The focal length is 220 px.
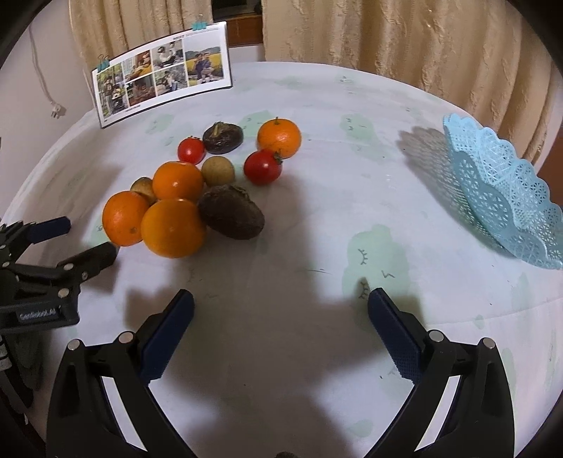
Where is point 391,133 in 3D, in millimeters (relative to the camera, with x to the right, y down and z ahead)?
(139, -121, 223)

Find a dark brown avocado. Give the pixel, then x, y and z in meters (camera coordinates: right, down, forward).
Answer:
(231, 211), at (-0.026, -0.010, 0.115)

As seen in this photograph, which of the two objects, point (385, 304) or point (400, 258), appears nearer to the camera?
point (385, 304)

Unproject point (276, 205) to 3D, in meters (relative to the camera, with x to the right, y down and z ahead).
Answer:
(-0.002, -0.019, 0.155)

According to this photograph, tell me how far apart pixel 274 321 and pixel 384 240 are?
0.089 metres

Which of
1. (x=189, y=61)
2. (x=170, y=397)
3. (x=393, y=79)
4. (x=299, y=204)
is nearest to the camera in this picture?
(x=170, y=397)

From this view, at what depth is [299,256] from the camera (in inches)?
5.17

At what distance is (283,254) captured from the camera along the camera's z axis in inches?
5.22

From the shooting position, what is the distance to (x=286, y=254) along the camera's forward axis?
0.435 feet

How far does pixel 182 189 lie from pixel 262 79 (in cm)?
33.9

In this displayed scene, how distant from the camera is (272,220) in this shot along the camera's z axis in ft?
0.484

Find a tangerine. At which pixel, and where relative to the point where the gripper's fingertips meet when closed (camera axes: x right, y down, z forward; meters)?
[279,137], offset (-0.001, -0.113, 0.038)

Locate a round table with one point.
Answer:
(317, 106)

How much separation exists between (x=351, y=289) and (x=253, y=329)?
5.9cm

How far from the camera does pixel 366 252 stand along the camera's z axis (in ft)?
0.428

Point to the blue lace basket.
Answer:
(503,197)

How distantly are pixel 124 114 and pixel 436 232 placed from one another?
0.519 metres

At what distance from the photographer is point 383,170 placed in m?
0.178

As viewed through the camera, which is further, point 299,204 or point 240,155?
point 240,155

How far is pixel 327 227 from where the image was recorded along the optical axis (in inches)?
5.62

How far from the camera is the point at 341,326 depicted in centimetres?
10.6
